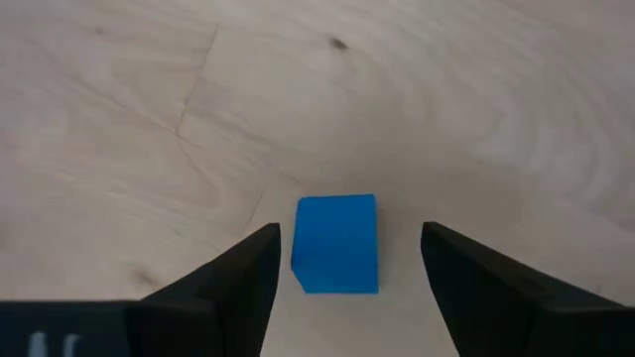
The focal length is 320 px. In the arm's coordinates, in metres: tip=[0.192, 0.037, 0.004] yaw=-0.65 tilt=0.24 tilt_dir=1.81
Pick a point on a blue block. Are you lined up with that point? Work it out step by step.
Blue block: pixel (337, 244)
Where the gripper would land: (349, 232)
Error right in the picture ≈ -0.004 m
Error up in the picture ≈ -0.004 m
Picture right, in the arm's axes = (cos(yaw), sin(yaw)) = (cos(-0.65), sin(-0.65)) = (0.796, -0.605)
Picture up, in the arm's axes = (-sin(yaw), cos(yaw)) = (0.605, 0.796)
Move = error right × picture right + error up × picture up = -0.004 × (0.796, -0.605) + (-0.004) × (0.605, 0.796) = (-0.006, -0.001) m
New position = tip + move = (0.192, 0.037) + (-0.006, -0.001) = (0.186, 0.036) m
Distance to move = √((-0.006)² + (-0.001)²) = 0.006 m
Lined up (within 0.02 m)? 0.006 < 0.02, so yes
